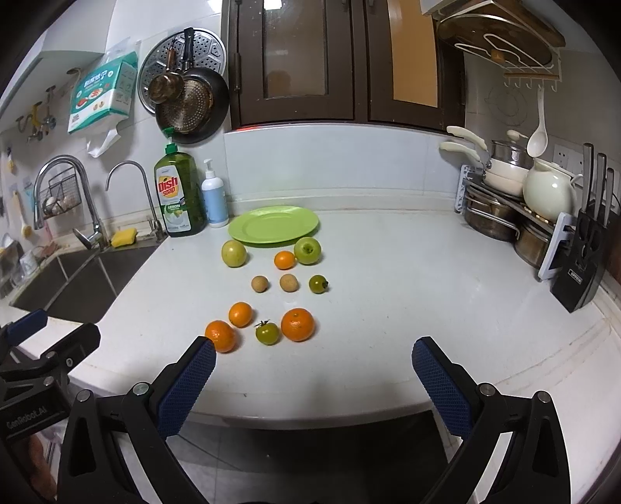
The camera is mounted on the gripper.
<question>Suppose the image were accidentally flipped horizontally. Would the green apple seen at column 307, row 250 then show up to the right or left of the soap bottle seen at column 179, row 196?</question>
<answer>Left</answer>
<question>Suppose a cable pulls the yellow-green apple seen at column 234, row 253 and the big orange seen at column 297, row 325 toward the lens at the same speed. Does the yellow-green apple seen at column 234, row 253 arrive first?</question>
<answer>No</answer>
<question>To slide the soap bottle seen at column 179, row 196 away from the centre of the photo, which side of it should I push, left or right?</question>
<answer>Right</answer>
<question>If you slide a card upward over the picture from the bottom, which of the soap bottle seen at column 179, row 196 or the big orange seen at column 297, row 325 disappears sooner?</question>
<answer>The big orange</answer>
